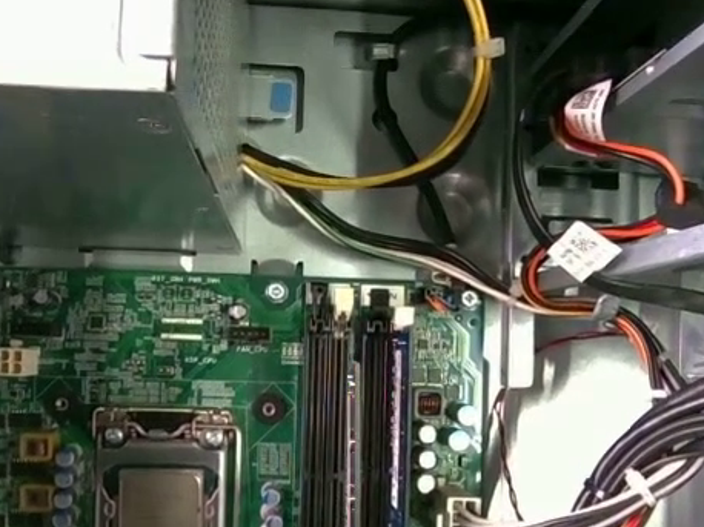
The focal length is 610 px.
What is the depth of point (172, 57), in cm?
8.5
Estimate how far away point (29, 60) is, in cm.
8.4
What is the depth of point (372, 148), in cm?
24.0
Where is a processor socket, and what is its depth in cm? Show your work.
Pixel: (162, 517)
Edge pixels: (117, 516), (203, 516)
Size in the image = 203 - 117 = 86 px
Real size ≈ 3.0 cm
Distance from the camera = focal length × real size / size in the image = 610 × 3.0 / 86 = 21.3 cm
